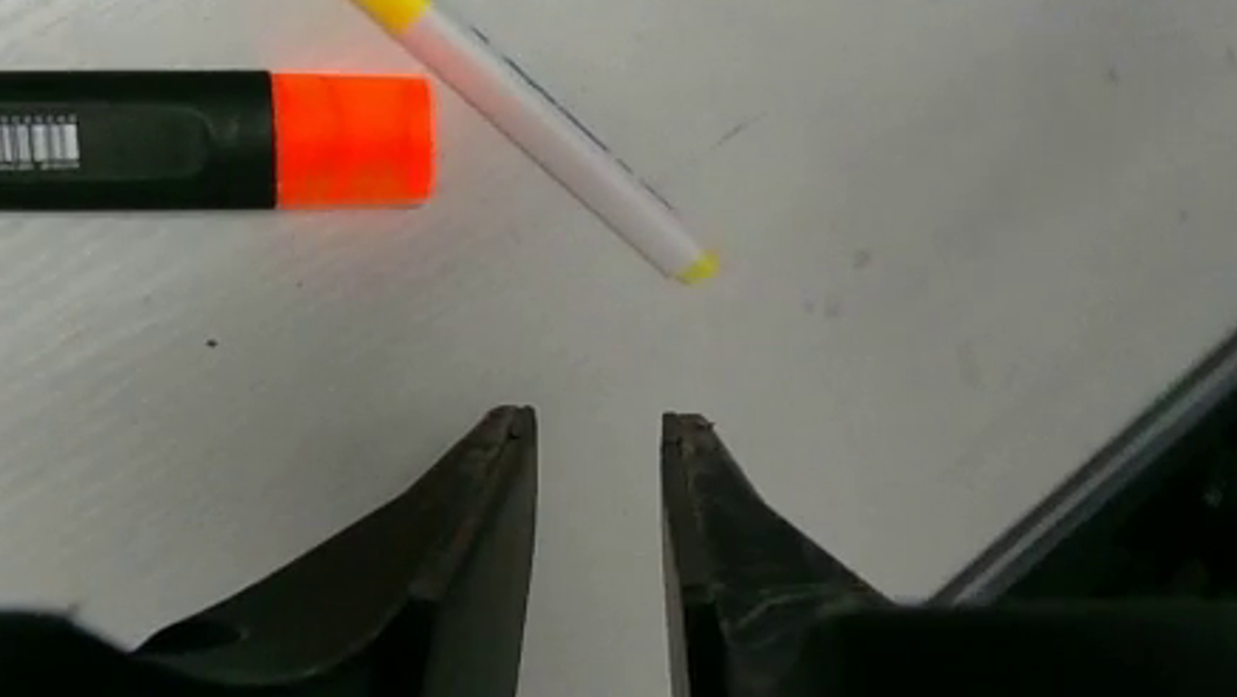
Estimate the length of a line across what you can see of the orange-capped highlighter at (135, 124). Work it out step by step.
Physical size ≈ 2.6 cm
Edges: (135, 72), (135, 208)
Size in pixels = 208 − 72 = 136 px
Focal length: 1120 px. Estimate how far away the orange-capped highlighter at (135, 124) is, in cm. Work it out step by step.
Distance from the camera = focal length × physical size ÷ size in pixels = 1120 × 2.6 ÷ 136 = 21.4 cm
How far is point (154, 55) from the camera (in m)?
0.219
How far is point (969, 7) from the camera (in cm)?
30.1
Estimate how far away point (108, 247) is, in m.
0.221
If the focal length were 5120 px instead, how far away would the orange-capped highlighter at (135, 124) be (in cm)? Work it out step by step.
Distance from the camera = focal length × physical size ÷ size in pixels = 5120 × 2.6 ÷ 136 = 97.9 cm
